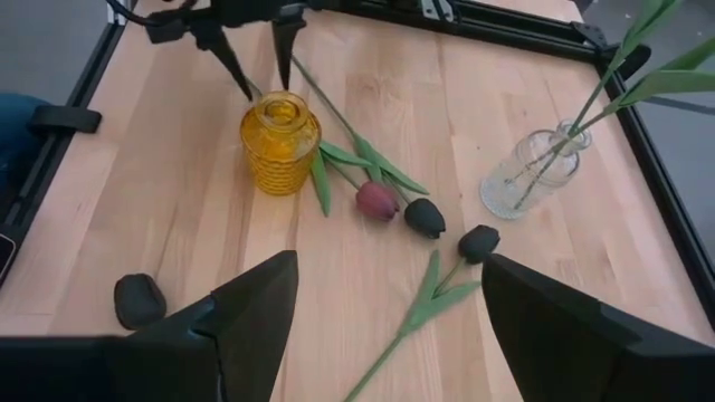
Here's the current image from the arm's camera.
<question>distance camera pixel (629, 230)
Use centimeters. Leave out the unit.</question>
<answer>46.1</answer>
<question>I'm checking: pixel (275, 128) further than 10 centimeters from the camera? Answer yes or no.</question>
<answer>Yes</answer>
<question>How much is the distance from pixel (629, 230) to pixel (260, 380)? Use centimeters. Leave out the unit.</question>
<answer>53.3</answer>
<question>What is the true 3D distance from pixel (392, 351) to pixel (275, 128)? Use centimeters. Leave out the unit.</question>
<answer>22.1</answer>
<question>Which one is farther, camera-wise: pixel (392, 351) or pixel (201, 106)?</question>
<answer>pixel (201, 106)</answer>
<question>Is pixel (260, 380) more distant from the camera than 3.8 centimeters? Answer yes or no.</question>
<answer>Yes</answer>
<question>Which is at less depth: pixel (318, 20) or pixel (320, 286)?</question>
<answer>pixel (320, 286)</answer>
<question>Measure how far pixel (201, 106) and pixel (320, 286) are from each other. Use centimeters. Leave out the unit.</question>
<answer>24.4</answer>
